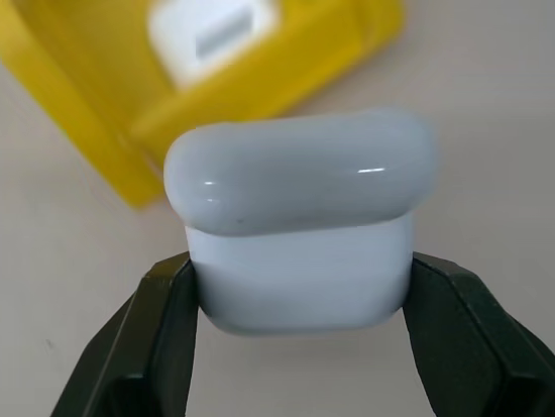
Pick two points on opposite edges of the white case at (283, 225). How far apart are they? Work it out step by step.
True size ≈ 4.7 cm
Opposite edges: (185, 235), (410, 214)
Apparent size = √((410 − 185)² + (235 − 214)²) = 226 px
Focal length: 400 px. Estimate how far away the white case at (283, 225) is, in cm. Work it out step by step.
Depth = focal length × true size / apparent size = 400 × 4.7 / 226 = 8.3 cm
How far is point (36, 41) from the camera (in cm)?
9.5
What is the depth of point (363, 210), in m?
0.075
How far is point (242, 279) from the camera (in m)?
0.085
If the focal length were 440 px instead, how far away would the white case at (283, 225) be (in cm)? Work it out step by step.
Depth = focal length × true size / apparent size = 440 × 4.7 / 226 = 9.2 cm
